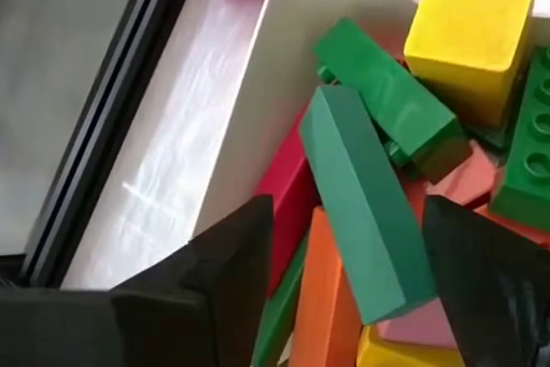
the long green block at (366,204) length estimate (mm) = 73
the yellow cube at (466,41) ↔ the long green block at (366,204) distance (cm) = 5.4
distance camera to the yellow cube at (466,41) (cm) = 11.4
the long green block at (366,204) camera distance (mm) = 115
